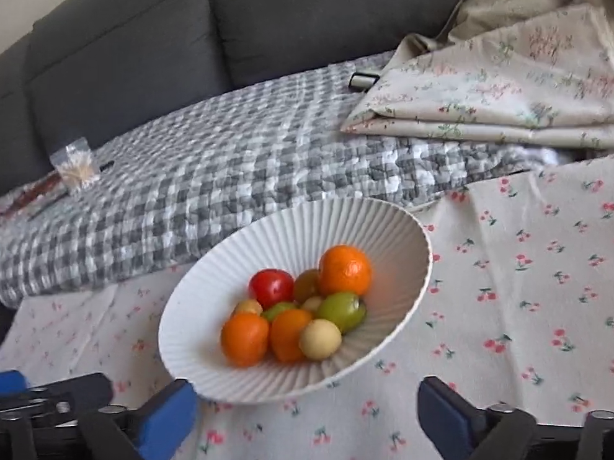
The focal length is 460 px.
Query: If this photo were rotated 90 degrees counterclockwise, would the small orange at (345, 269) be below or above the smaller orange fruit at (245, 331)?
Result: above
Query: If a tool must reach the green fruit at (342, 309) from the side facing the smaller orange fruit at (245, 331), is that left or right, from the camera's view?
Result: left
